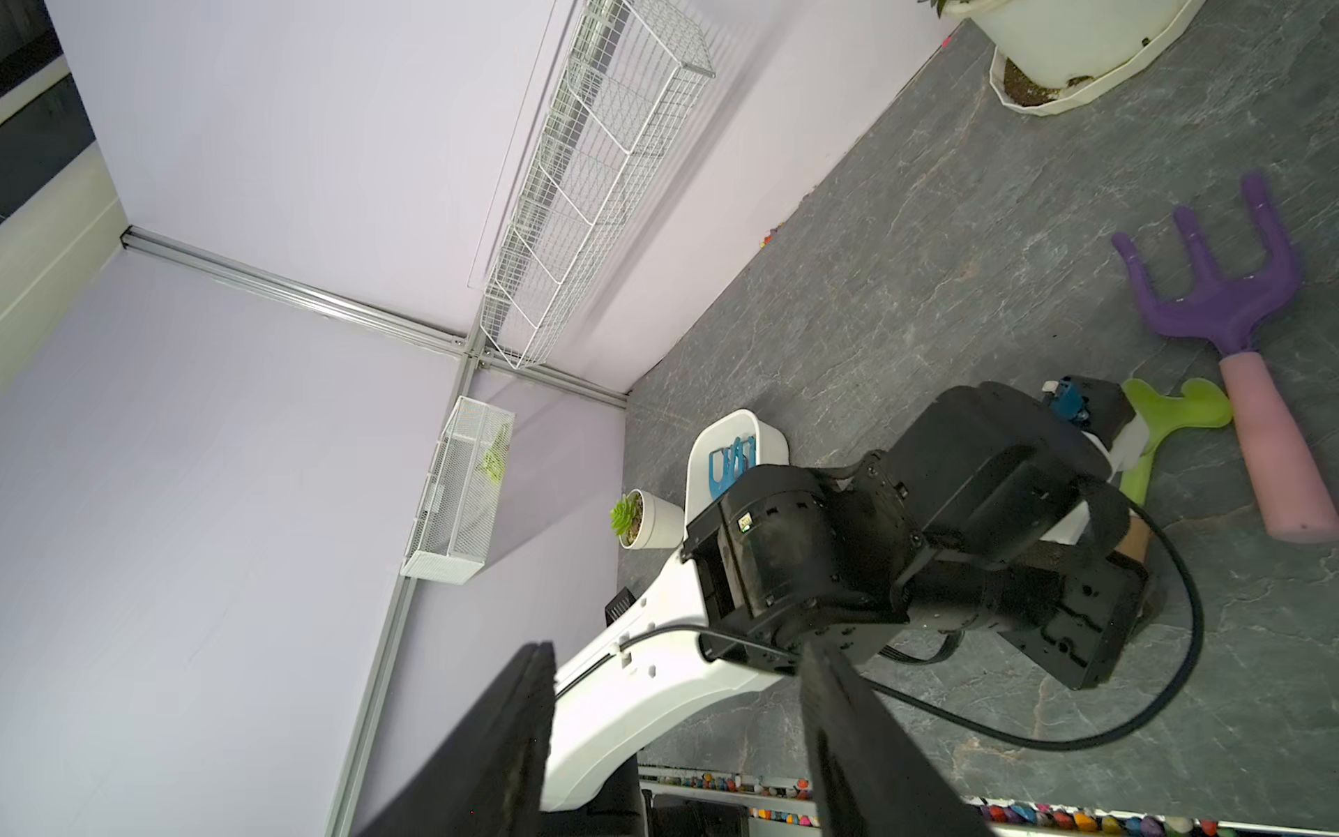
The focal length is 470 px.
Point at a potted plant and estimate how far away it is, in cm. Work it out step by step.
Pixel: (644, 518)
Endpoints: (647, 492), (647, 547)
Size in pixels = 547 - 492 = 55 px
Real size ≈ 8.3 cm
Distance from the camera = focal length * real size / size in pixels = 470 * 8.3 / 55 = 70.9 cm
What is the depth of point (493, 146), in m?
0.65
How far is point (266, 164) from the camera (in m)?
0.68
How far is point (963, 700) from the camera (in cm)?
37.0
